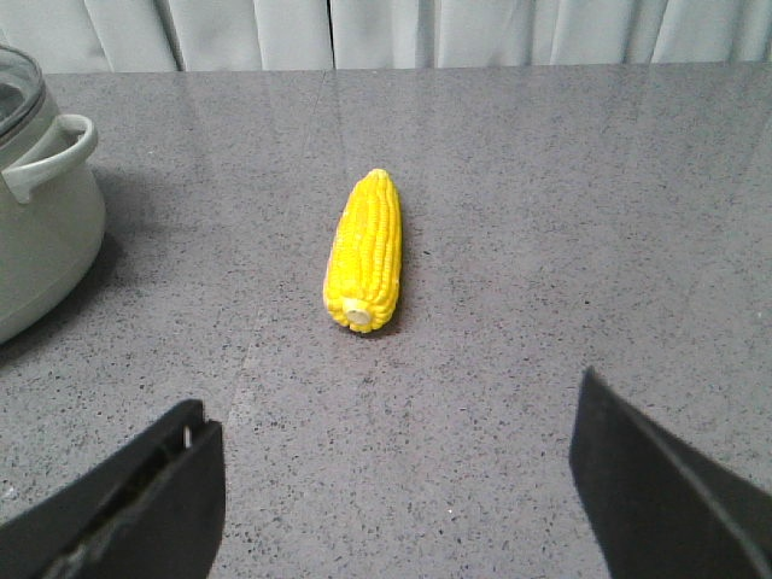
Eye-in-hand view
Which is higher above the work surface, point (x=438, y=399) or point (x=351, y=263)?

point (x=351, y=263)

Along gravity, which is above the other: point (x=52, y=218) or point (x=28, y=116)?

point (x=28, y=116)

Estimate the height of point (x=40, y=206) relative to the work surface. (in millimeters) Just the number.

91

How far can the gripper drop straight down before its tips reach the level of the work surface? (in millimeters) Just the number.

206

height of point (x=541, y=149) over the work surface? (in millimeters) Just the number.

0

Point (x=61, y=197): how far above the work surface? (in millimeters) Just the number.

85

